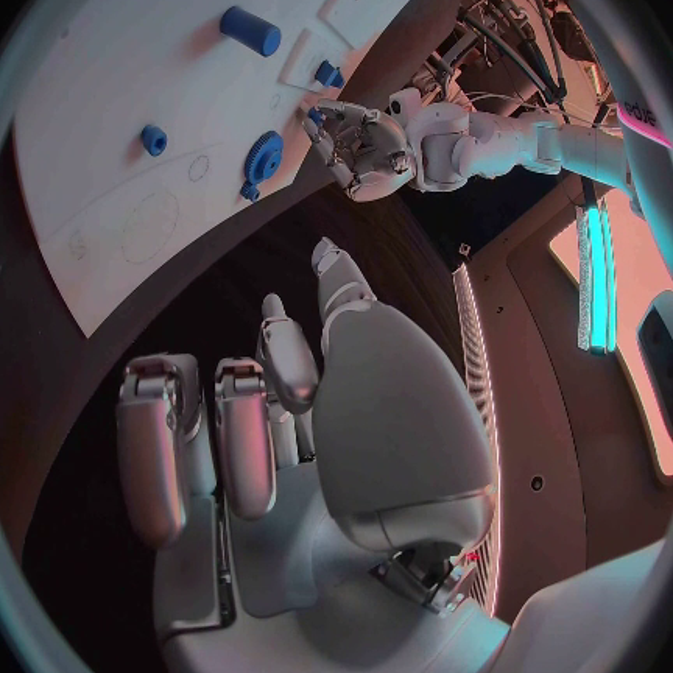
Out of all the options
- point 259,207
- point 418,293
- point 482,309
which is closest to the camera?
point 259,207

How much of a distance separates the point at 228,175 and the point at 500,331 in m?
2.467

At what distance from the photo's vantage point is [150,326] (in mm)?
231

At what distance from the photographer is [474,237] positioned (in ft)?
7.557

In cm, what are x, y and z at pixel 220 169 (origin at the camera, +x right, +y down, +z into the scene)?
(-12.1, -14.2, 17.3)

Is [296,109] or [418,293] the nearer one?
[296,109]

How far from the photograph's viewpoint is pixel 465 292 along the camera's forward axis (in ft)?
7.868

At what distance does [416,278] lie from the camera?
64.82 inches

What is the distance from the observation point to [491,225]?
2.147 m

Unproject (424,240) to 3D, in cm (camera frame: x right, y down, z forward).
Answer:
(100.2, -87.1, 216.9)

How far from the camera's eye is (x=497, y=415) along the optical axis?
5.112 feet

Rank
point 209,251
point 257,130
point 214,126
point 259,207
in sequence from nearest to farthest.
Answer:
point 214,126 → point 257,130 → point 209,251 → point 259,207

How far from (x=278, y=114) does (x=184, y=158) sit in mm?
123

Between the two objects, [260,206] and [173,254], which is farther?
[260,206]

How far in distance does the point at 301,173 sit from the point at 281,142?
0.718ft

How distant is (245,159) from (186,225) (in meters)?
0.092

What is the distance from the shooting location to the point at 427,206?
219.7 centimetres

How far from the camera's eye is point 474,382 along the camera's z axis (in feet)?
6.152

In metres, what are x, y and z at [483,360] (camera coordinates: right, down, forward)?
(1.558, 0.203, 1.896)

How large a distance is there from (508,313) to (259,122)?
2493mm

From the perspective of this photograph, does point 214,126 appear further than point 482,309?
No

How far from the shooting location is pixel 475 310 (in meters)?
2.189

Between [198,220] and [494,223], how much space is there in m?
3.128
